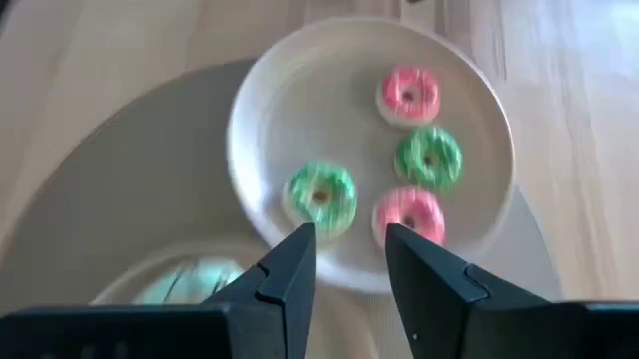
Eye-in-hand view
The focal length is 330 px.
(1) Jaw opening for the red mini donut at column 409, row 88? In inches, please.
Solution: About 1.7 inches across.
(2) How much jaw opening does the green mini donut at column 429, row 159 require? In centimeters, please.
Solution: Something like 4.3 centimeters.
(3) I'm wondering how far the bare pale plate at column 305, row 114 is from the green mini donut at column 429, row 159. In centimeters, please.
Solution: ~9.0 centimeters
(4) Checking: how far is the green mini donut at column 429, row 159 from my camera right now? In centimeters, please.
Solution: Its depth is about 21.4 centimeters.
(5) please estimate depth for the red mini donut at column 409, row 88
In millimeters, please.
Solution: It's 229 millimeters away.
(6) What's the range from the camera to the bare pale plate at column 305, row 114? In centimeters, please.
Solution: 22.4 centimeters, roughly.
